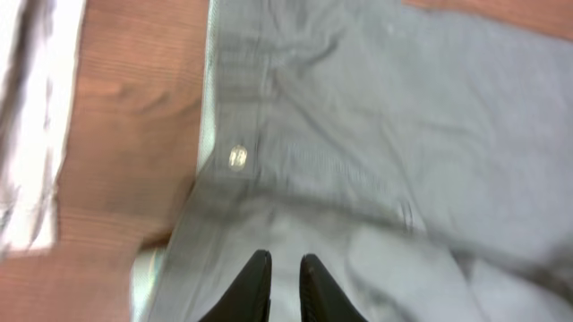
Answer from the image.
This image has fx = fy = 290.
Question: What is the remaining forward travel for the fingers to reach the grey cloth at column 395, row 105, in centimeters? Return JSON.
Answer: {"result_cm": 21.2}

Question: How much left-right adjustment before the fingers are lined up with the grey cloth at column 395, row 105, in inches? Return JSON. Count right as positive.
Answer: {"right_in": 4.2}

